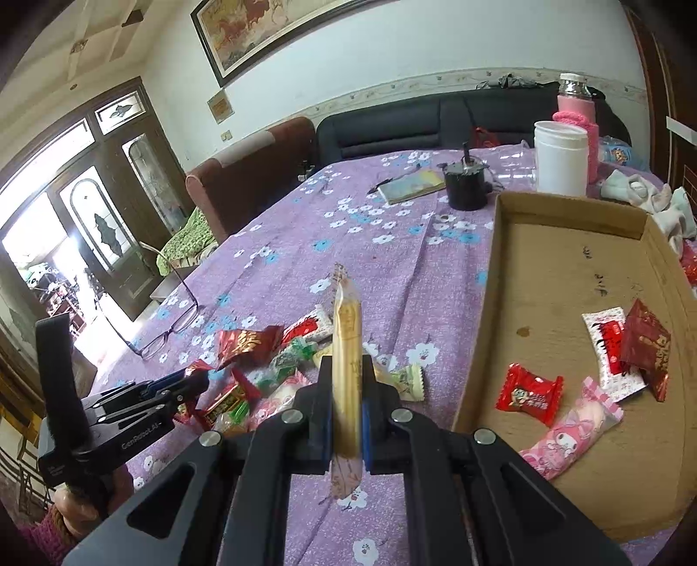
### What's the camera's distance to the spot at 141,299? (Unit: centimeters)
247 cm

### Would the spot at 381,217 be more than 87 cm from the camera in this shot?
No

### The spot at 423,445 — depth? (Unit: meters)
0.06 m

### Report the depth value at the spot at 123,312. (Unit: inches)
91 in

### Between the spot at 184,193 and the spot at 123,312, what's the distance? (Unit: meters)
1.67 m

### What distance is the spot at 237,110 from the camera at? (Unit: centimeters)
185 cm

